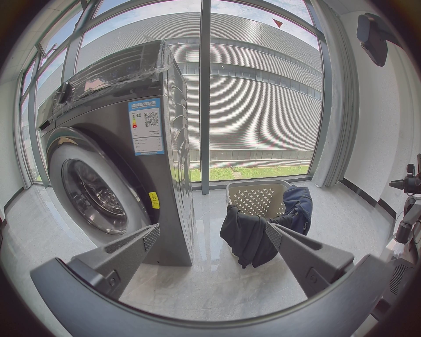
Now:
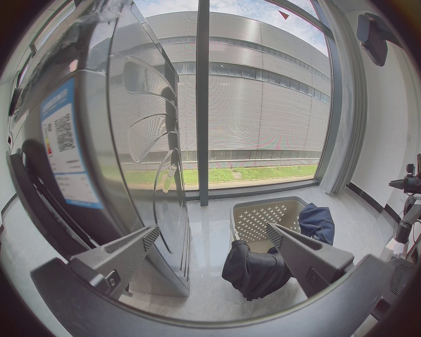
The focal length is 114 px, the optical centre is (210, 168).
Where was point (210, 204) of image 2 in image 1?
[210, 193]
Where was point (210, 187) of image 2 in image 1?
[210, 180]
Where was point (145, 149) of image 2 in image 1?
[176, 134]
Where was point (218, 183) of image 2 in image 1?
[218, 175]
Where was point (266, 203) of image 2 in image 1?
[255, 185]
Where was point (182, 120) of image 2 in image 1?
[186, 120]
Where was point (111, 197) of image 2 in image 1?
[168, 149]
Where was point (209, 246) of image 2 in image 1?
[210, 226]
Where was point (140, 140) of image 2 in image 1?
[175, 128]
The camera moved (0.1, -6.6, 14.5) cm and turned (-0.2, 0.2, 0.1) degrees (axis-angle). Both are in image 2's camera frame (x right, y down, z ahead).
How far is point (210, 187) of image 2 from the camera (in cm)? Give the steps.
In image 1: (210, 180)
Lens distortion: small
Corrected for the turn = (210, 180) rotated by (0.2, -0.2, -0.1) degrees = (210, 180)
Parallax in y = 180 - 187 = -7 px, too small to triangulate
Depth ≈ 106.2 cm
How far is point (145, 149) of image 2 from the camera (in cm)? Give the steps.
In image 1: (176, 134)
Lens distortion: too large to triangulate
Depth ≈ 15.1 cm
